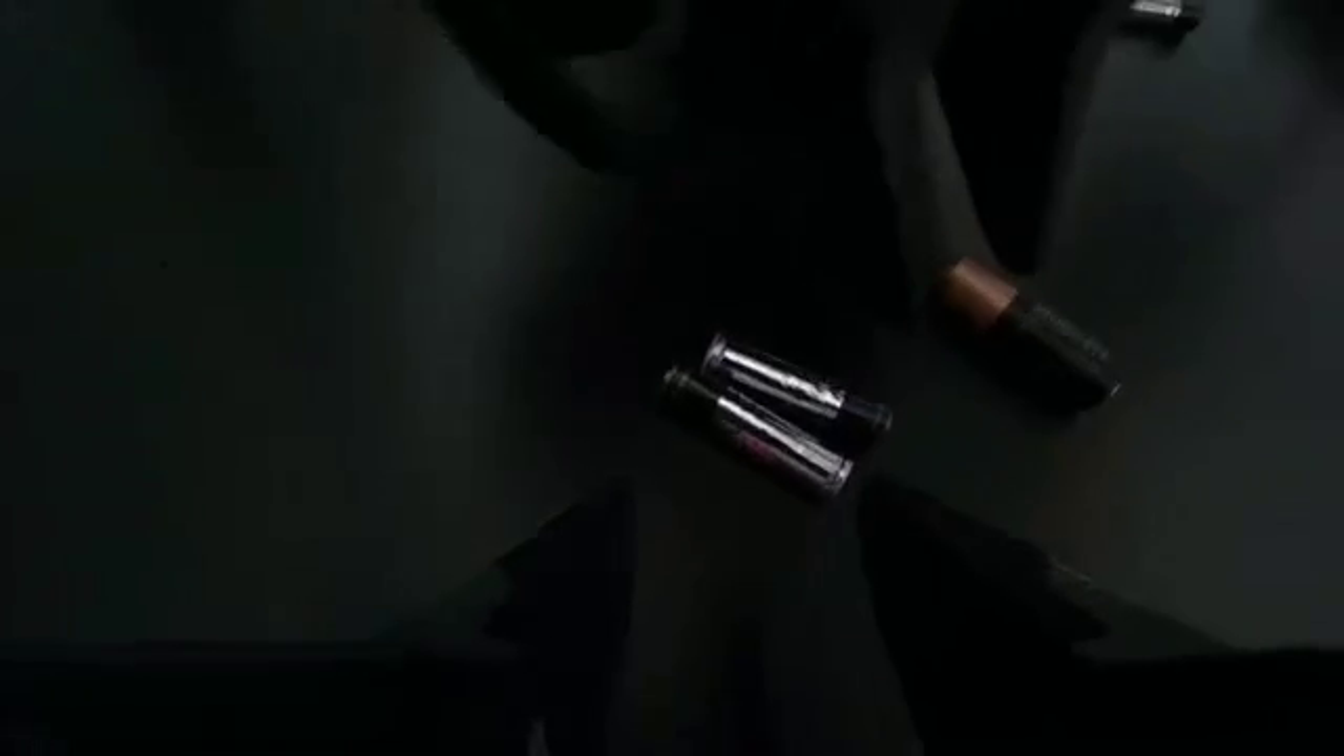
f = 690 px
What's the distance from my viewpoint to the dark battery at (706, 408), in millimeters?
148 millimeters
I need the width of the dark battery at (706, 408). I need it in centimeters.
1 centimeter
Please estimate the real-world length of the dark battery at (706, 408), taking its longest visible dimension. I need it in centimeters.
4 centimeters
